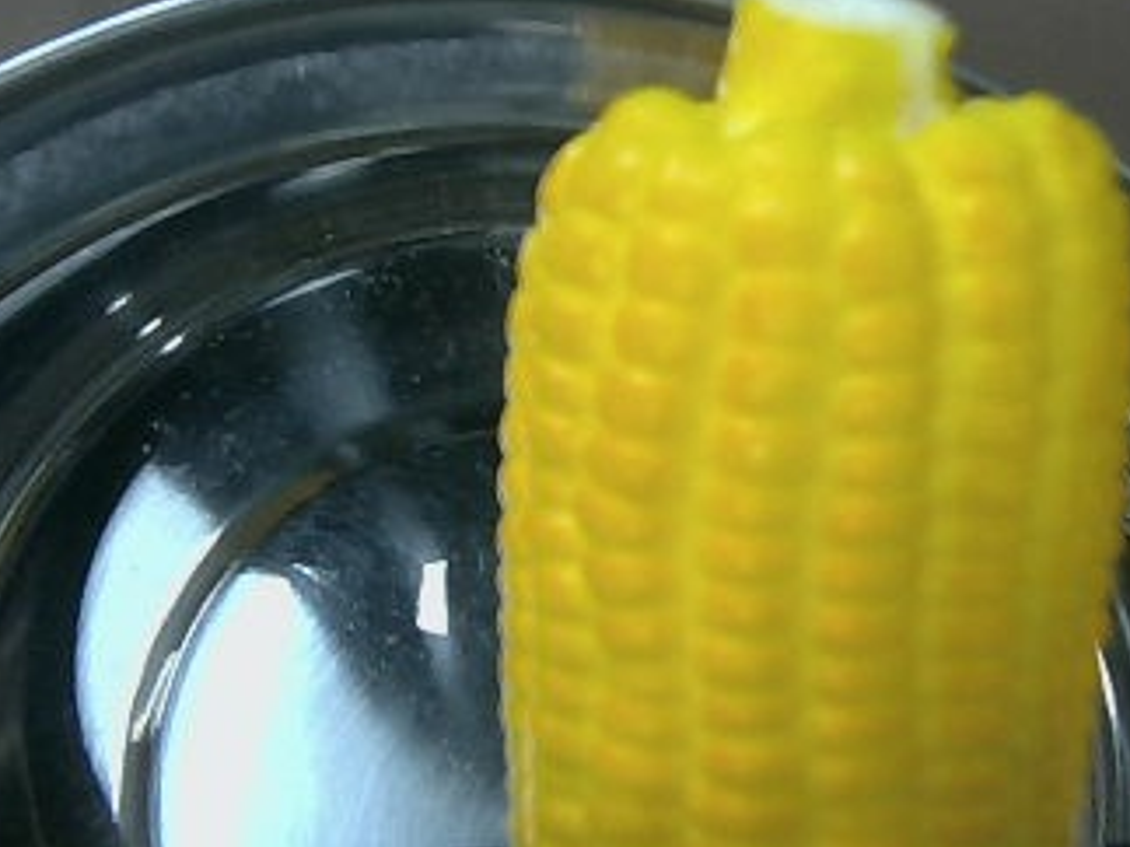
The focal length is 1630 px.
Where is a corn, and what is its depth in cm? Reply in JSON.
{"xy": [823, 320], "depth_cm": 13.3}
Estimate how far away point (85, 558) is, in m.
0.263
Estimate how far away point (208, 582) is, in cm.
27.8
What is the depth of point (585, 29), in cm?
17.7
